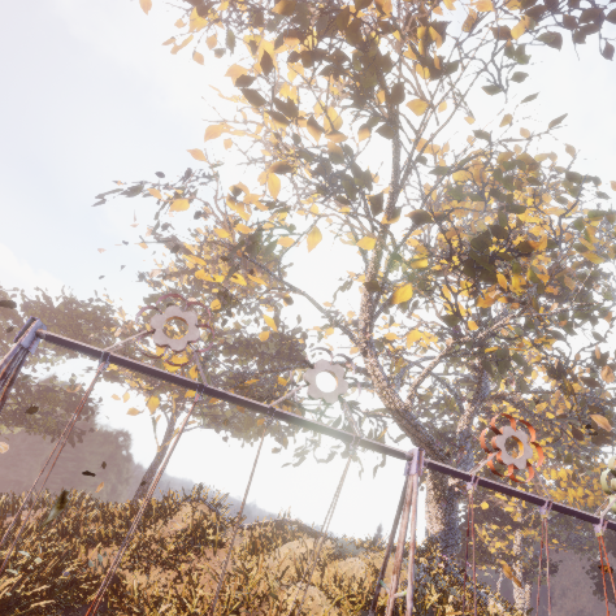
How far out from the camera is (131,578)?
1537 cm

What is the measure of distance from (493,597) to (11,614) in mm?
18637

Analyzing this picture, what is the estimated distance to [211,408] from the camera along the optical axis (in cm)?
4841

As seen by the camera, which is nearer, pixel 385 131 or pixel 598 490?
pixel 385 131

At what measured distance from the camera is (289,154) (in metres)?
19.0

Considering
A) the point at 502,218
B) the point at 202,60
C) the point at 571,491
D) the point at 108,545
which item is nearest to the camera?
the point at 502,218

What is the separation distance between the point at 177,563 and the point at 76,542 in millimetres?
4114

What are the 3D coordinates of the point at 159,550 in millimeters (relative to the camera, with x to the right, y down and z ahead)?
(-6138, 10105, 16497)

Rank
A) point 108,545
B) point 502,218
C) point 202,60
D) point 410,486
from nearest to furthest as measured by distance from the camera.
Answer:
1. point 410,486
2. point 502,218
3. point 108,545
4. point 202,60

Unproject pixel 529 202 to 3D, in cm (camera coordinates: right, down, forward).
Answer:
(1294, -600, 2447)

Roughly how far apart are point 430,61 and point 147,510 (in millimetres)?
21428

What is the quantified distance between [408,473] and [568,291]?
1194 inches

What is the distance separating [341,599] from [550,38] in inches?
687

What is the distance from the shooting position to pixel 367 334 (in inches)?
784

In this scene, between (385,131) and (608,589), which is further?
(608,589)

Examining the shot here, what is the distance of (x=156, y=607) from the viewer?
12833 mm

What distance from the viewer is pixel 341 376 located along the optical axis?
22.1 feet

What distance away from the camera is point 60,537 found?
16447 mm

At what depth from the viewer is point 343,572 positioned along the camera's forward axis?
1431 centimetres

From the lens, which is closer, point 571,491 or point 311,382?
point 311,382

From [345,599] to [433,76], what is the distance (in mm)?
18579

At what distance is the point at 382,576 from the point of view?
19.5 ft

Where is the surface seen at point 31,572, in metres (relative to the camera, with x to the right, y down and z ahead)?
(-9.21, 8.90, 13.40)
